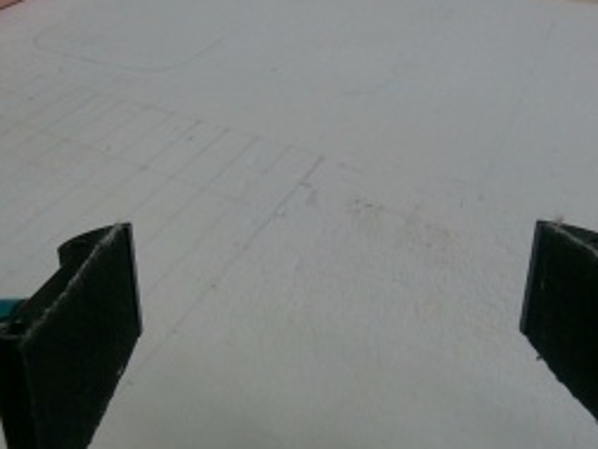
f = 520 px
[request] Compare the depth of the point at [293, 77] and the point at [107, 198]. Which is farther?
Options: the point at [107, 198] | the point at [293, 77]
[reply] the point at [293, 77]
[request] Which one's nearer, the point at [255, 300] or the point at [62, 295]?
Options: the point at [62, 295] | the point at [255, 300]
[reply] the point at [62, 295]
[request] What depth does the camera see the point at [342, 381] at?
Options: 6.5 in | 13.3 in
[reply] 6.5 in
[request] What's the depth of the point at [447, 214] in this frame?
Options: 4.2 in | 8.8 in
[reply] 8.8 in
